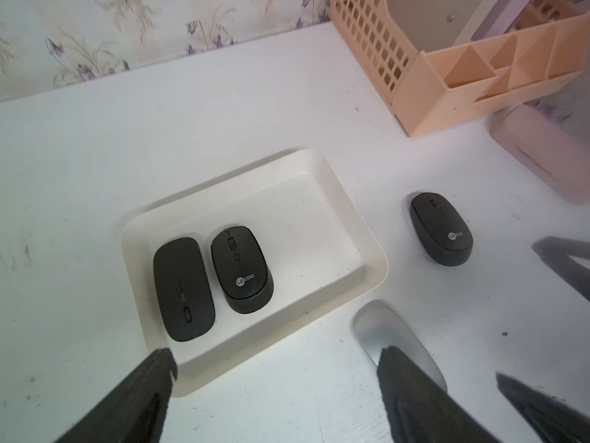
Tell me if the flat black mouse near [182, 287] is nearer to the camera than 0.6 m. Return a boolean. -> True
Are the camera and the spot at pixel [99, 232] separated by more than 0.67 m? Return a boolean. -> False
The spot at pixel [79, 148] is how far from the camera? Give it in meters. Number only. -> 0.345
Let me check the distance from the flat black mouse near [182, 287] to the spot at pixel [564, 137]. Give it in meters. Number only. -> 0.595
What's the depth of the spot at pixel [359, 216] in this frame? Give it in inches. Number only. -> 12.3
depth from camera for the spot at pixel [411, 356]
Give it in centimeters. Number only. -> 29.7
